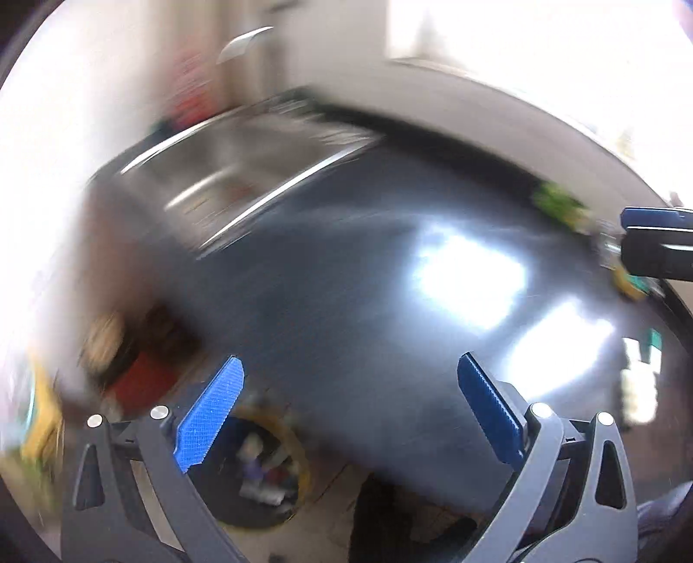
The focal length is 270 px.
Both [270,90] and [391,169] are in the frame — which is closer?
[391,169]

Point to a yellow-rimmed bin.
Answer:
[264, 467]

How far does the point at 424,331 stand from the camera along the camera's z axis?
0.233 metres

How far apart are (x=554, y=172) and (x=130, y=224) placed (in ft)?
2.479

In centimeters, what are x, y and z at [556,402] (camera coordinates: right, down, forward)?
(21.1, 12.1, 18.4)

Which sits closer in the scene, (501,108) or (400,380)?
(400,380)

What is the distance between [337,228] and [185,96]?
678 mm

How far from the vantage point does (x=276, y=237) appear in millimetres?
298

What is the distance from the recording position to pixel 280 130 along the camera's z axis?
51.6 cm

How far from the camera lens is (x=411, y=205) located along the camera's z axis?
0.350m

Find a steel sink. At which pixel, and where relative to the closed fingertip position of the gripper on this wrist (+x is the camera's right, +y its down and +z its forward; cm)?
(251, 173), offset (-26.3, -33.5, 52.7)

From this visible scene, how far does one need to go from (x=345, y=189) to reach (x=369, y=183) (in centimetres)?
4.2

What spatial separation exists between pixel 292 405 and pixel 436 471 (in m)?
0.126

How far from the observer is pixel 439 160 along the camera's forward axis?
1.498 ft

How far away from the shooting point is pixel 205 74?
506mm

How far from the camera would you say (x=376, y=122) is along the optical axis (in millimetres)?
512

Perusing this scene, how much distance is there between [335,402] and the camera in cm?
19.2

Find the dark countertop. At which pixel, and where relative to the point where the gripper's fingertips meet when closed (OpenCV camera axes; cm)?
(368, 282), offset (2.2, -3.5, 13.4)

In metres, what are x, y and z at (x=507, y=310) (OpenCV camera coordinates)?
(0.175, 0.031, 0.250)

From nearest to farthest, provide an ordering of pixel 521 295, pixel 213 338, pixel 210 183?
1. pixel 213 338
2. pixel 521 295
3. pixel 210 183
